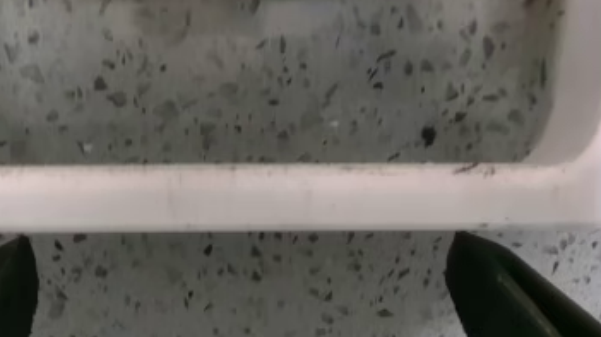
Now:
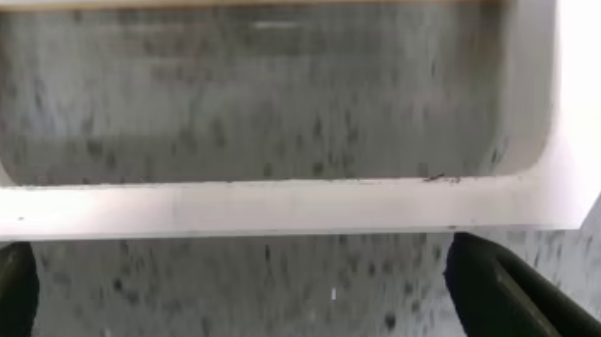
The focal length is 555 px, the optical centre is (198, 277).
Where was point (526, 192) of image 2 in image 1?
moved
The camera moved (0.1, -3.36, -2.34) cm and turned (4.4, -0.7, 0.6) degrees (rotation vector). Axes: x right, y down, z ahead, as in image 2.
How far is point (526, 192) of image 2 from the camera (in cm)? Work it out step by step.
In image 1: it moved, so can't triangulate
Depth ≈ 11.2 cm
